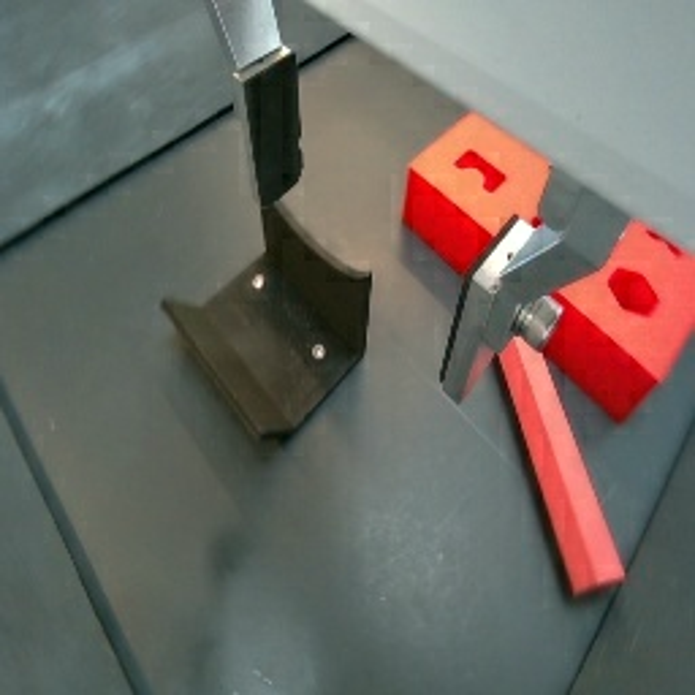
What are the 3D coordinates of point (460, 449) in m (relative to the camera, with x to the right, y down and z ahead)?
(0.089, 0.057, 0.313)

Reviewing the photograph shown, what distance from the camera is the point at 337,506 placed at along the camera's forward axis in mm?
293

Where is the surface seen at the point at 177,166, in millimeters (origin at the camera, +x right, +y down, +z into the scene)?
(-171, -143, 444)

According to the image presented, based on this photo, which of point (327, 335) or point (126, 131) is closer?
point (327, 335)

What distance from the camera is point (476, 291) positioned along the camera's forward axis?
0.114 metres

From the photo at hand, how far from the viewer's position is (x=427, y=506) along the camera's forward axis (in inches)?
11.59

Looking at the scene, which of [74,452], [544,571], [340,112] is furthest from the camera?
[340,112]

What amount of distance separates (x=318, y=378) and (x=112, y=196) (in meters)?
0.267

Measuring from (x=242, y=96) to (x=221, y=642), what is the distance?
9.03 inches

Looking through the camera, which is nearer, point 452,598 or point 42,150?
point 452,598

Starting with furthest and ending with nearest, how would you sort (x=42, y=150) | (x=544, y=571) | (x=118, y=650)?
(x=42, y=150) → (x=544, y=571) → (x=118, y=650)

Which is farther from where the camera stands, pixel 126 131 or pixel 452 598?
pixel 126 131

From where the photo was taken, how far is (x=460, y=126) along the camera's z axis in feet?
1.329

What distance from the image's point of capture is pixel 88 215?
0.410 metres

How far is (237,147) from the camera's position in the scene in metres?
0.460

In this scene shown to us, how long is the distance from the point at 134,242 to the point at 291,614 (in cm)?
28.9

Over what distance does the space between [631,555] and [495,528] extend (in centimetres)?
9.1

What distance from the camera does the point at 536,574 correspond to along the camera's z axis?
0.905 ft

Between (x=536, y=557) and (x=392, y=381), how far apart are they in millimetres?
136

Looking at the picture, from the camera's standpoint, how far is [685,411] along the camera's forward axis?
13.07 inches

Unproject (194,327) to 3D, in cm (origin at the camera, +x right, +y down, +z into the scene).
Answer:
(-11.0, -1.1, 31.9)

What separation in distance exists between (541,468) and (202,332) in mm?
256

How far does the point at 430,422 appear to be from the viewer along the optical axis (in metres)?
0.322
